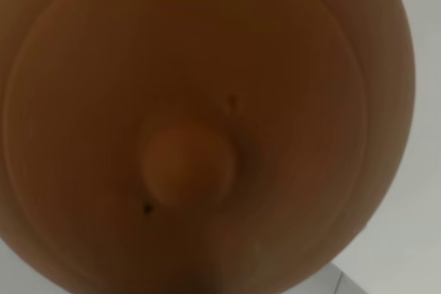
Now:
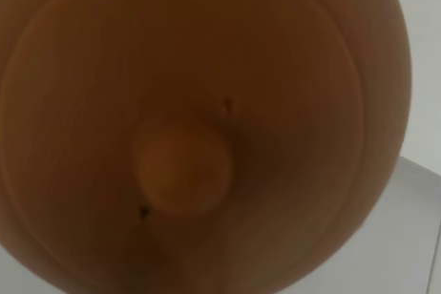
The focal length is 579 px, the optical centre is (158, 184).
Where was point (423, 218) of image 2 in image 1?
out of view
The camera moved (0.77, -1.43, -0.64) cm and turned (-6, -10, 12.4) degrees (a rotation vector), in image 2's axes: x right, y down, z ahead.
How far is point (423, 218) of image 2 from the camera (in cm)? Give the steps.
In image 1: out of view, so can't triangulate
Depth ≈ 32.3 cm
